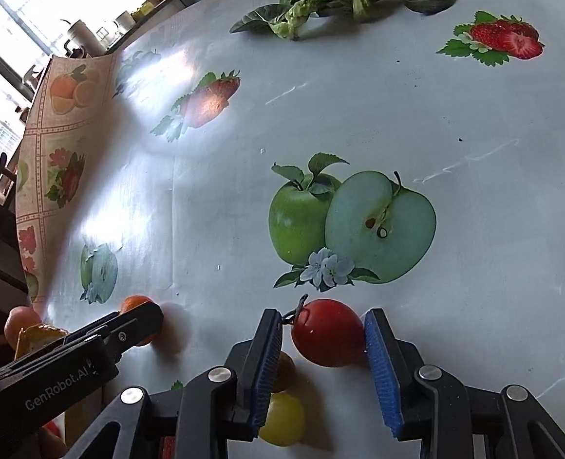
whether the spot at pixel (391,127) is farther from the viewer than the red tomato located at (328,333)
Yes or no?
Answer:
Yes
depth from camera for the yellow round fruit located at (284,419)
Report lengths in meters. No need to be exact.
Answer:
Roughly 0.11 m
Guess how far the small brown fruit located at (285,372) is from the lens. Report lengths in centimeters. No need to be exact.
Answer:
Roughly 13 cm
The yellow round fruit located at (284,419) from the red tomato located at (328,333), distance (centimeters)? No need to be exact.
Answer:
Roughly 5 cm
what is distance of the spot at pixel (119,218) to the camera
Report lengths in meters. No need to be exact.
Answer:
Roughly 0.26 m
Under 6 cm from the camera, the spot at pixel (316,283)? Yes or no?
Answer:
No
